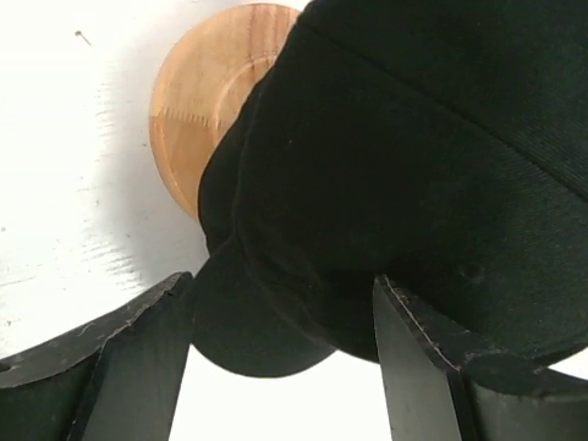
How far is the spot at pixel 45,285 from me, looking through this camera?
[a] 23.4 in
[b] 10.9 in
b
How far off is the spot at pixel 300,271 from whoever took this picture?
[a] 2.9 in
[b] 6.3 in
b
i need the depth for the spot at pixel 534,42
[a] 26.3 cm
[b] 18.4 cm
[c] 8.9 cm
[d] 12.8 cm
d
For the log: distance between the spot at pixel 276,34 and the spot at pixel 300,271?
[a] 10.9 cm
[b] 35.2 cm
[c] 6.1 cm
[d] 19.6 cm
d
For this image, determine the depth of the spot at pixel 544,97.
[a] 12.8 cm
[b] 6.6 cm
a
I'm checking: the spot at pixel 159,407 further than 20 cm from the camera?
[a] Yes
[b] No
b
